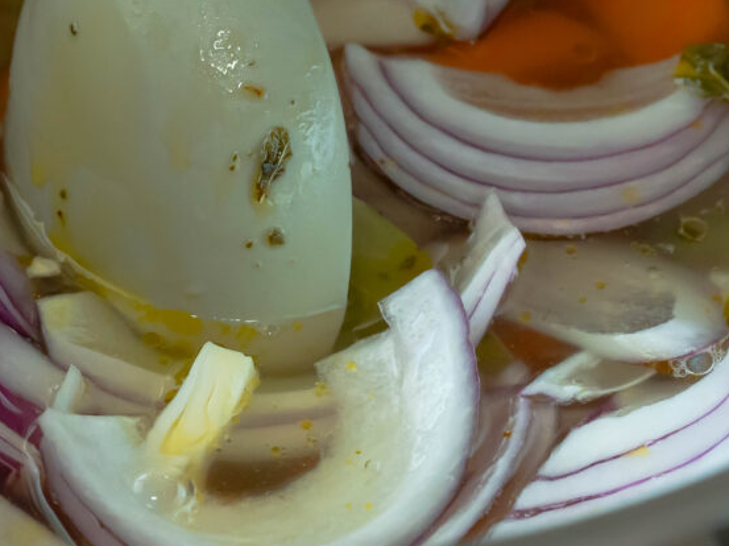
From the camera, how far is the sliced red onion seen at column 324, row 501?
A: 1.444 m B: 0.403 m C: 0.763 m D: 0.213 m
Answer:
B
